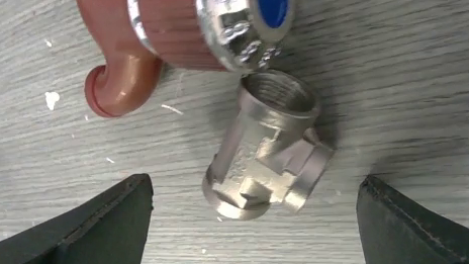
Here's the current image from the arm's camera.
Counting only the direction the gripper points, the faucet at pixel <142, 18> is ahead of the jaw tips by 1.5 centimetres.
The small silver tee fitting at pixel <266, 151> sits 2.2 centimetres from the gripper's fingertips.
The left-right offset of the faucet at pixel <142, 18> with respect to the end effector is 2.8 centimetres left.
